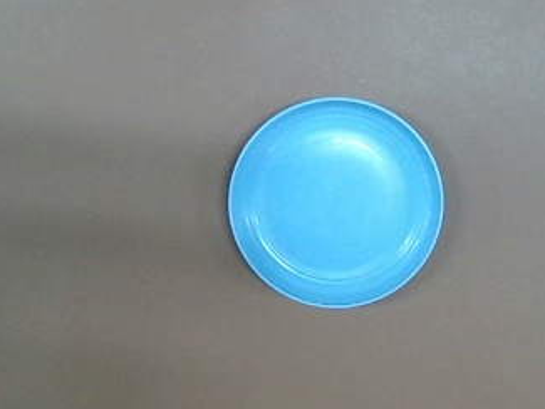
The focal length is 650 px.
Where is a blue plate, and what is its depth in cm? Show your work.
Pixel: (336, 185)
Opposite edges: (228, 202), (443, 202)
Apparent span = 443 - 228 = 215 px
Physical span: about 19.8 cm
Distance from the camera = focal length * physical span / apparent span = 650 * 19.8 / 215 = 59.9 cm
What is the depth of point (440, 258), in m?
0.630
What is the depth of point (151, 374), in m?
0.651
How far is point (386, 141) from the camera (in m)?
0.605
